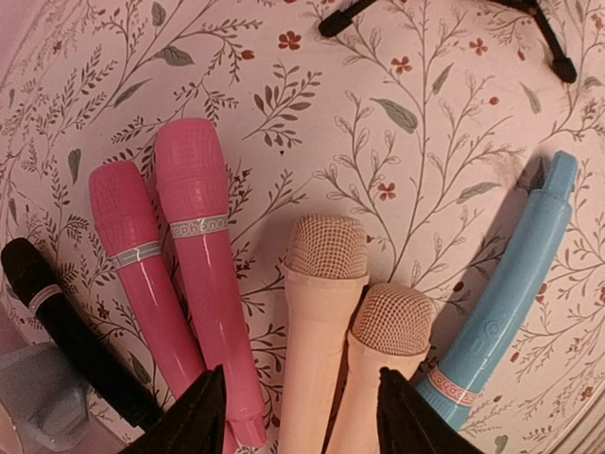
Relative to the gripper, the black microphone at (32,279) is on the left.
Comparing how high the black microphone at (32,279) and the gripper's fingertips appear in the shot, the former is higher.
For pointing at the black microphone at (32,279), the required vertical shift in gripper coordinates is down.
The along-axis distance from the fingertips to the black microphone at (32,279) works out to 0.106 metres.
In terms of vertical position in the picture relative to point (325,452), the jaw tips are further up.
